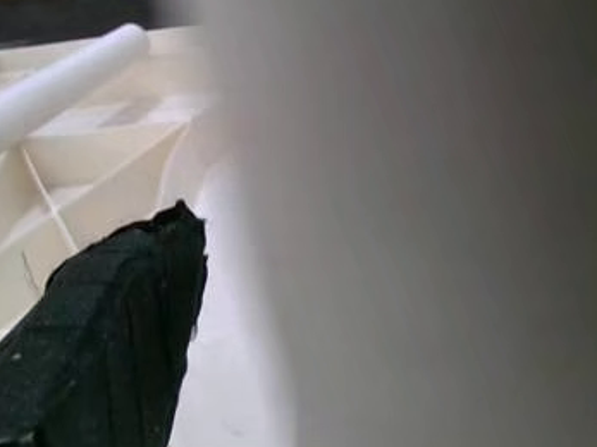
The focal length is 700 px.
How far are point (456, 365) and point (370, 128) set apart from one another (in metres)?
0.02

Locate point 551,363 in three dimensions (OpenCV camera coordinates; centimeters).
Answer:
(1.9, 1.0, 5.1)

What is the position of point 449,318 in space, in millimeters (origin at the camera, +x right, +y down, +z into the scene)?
(11, 7, 52)

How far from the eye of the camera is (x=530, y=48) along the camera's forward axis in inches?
1.50

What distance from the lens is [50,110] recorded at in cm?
39.0

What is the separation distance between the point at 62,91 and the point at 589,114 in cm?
39.5

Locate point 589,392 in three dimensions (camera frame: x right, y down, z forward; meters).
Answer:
(0.022, 0.013, 0.051)

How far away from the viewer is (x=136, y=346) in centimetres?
8.1

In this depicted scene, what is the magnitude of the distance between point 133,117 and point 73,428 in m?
0.39

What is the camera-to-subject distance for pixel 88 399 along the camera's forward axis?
0.232 ft

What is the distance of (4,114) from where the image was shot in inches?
14.35

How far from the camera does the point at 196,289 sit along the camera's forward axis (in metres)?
0.10

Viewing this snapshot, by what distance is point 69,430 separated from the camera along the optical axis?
0.07 m

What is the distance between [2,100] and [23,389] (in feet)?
1.10

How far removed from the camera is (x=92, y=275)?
84 millimetres

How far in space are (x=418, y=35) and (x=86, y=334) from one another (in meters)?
0.05

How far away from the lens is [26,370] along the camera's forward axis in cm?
7.0
